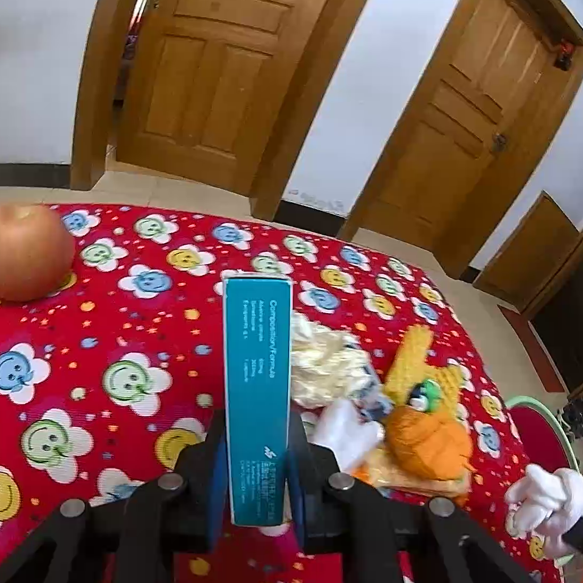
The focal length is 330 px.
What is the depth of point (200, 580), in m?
0.119
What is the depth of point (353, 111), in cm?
108.7
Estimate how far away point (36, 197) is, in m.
1.111
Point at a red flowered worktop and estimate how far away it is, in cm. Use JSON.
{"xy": [52, 388], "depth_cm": 15.4}
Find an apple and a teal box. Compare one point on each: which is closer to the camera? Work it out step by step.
Apple: at (22, 252), depth ~ 15.8 cm
Teal box: at (258, 399), depth ~ 9.4 cm
Comparison: 9.4 < 15.8
Closer: teal box
